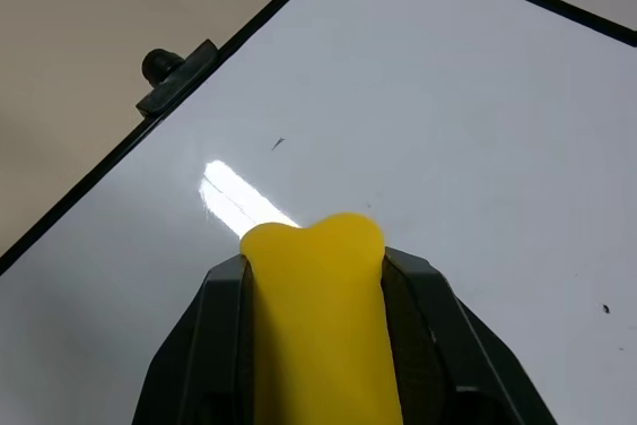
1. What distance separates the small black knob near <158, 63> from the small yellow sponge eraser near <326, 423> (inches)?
4.6 inches.
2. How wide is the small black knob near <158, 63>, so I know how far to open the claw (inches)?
0.5 inches.
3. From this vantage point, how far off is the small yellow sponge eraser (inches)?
3.2 inches.
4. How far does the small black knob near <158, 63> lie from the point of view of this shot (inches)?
5.6 inches.
